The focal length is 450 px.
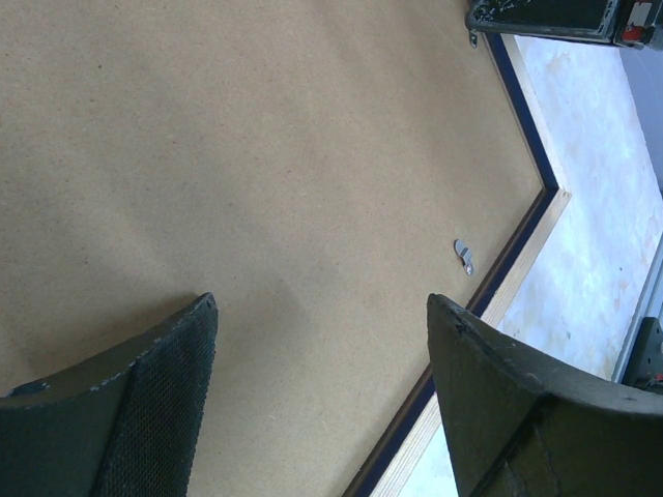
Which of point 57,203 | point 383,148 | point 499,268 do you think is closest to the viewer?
point 57,203

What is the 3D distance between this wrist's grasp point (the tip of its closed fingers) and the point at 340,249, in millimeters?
56

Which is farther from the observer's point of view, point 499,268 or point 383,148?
point 499,268

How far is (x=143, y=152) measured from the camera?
149 millimetres

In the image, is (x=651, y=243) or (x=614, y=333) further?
(x=651, y=243)

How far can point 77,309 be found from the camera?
131mm

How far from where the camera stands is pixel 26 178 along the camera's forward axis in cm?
12.7

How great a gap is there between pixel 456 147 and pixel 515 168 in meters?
0.07

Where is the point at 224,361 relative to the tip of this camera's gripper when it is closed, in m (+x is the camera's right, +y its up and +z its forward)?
(-0.035, -0.021, 0.009)

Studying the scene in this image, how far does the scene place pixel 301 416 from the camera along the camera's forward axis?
0.586 ft

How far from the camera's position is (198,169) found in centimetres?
16.1

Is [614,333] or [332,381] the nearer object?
[332,381]

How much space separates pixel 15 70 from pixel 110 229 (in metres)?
0.05

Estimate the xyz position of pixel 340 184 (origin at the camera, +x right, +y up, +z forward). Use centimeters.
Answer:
(0.4, 2.9, 20.2)

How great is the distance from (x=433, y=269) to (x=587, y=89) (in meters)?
0.28

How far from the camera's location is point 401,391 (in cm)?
22.1

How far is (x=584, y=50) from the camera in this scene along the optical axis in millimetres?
401

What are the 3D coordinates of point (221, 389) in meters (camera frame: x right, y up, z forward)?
(-0.039, -0.050, 0.157)

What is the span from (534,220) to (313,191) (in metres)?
0.18

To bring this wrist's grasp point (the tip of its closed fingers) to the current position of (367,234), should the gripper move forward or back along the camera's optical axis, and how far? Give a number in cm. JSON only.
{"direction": "forward", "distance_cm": 6.4}

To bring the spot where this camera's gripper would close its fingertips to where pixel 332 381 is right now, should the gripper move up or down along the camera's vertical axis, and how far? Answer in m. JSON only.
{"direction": "down", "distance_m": 0.038}

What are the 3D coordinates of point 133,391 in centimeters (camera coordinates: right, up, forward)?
(-3.7, -2.7, 8.2)

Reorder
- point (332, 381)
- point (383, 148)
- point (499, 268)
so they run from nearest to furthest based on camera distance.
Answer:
point (332, 381) → point (383, 148) → point (499, 268)

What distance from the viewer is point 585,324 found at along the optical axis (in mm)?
369

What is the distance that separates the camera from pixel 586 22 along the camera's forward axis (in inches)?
8.52

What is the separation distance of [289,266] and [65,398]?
0.12 metres

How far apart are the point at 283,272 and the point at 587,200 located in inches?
12.54
